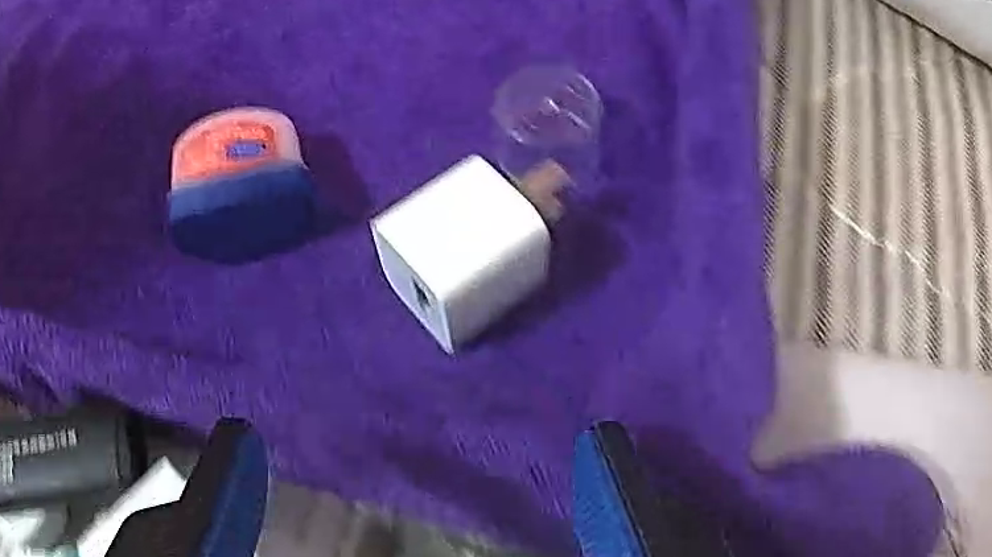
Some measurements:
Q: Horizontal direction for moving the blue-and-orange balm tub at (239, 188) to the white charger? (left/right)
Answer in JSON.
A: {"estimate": "right"}
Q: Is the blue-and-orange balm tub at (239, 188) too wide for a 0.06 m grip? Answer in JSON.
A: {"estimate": false}
